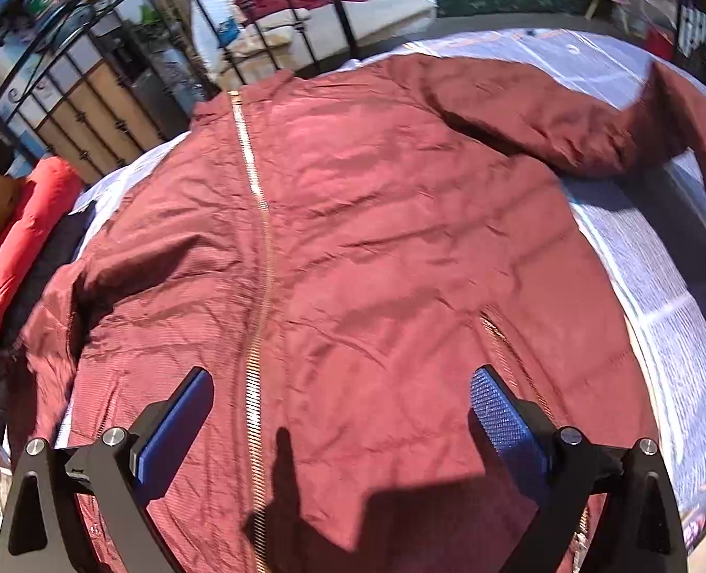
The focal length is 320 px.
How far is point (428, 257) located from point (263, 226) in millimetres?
149

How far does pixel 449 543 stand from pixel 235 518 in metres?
0.12

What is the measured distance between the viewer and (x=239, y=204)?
28.9cm

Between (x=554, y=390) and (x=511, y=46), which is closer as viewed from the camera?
(x=554, y=390)

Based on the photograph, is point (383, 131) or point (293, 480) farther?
point (383, 131)

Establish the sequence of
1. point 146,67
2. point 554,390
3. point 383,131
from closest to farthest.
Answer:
1. point 554,390
2. point 383,131
3. point 146,67

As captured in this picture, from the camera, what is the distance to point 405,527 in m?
0.12

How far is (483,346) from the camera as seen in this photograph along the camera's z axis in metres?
0.17

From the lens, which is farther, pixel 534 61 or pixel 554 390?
pixel 534 61

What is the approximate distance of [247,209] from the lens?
0.938 feet

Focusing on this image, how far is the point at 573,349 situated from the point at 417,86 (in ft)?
0.95

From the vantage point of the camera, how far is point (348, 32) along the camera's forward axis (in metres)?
0.74

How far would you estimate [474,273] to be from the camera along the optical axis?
0.633ft

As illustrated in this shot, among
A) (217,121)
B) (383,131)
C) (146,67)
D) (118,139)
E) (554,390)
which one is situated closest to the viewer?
(554,390)

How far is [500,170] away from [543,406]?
0.577 ft

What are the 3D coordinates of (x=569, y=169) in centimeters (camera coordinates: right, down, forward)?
(17.0, -8.9, 19.8)

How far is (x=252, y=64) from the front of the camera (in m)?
1.11

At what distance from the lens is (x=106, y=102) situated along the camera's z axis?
748 mm

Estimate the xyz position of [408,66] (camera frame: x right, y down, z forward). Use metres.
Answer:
(0.066, -0.250, 0.303)

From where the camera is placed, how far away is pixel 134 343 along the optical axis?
0.24 m

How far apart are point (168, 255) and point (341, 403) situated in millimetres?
209

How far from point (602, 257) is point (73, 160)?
153.9 cm

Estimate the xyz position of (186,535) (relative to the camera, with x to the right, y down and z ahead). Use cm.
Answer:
(-10.2, 16.0, 13.9)
